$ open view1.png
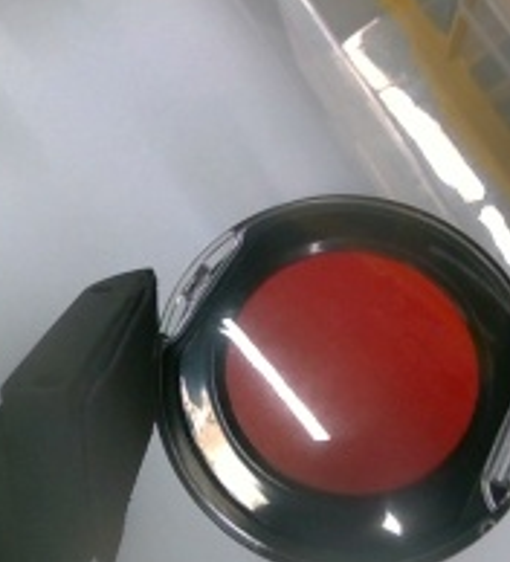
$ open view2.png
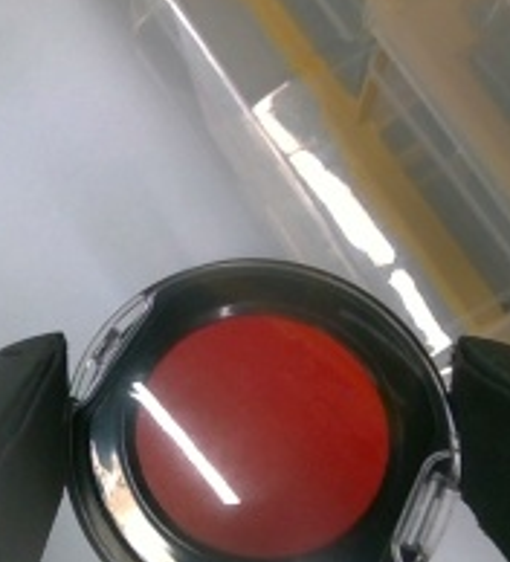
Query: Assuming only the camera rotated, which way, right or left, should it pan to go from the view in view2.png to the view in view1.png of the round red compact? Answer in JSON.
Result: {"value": "left"}
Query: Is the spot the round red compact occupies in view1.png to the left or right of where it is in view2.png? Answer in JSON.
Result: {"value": "right"}
